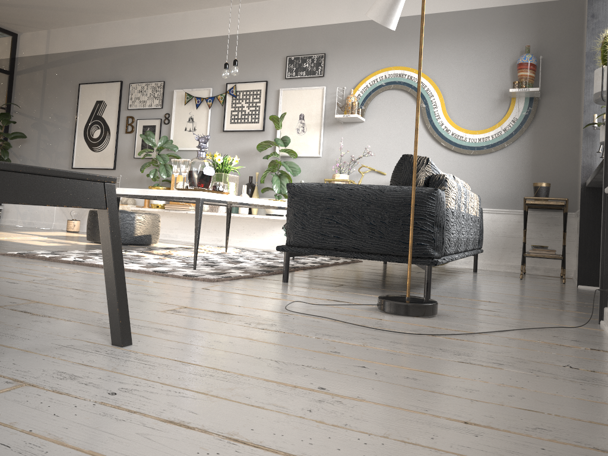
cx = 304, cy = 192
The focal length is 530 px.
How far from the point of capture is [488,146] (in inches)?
203

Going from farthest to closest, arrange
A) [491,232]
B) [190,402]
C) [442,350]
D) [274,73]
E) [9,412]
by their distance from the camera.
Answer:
[274,73], [491,232], [442,350], [190,402], [9,412]

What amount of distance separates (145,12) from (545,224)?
18.3 feet

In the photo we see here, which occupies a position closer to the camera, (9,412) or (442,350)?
(9,412)

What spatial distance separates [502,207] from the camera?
5.09 m

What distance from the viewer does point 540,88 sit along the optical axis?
16.1 feet

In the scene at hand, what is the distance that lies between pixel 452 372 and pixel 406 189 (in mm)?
1524

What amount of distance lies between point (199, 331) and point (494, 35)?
15.4 feet

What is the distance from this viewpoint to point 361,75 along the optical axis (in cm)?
581

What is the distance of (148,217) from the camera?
5346 mm

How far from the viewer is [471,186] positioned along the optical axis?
17.2 ft

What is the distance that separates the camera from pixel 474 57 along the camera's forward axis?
5.31m

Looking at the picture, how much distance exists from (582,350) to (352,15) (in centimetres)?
488

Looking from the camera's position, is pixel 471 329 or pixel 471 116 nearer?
pixel 471 329

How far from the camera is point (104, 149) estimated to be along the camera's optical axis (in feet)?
23.9

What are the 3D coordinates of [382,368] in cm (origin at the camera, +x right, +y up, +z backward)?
(21, -46, -137)

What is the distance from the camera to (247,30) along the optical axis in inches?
255

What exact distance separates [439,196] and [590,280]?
193 centimetres

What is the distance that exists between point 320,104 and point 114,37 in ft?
11.2

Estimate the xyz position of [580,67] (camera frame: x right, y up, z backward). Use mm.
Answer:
(2579, 1164, -4902)

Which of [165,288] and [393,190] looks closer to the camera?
[165,288]

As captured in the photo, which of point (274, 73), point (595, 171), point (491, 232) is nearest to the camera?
point (595, 171)

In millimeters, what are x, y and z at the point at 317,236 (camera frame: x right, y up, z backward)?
(74, -248, -2928)
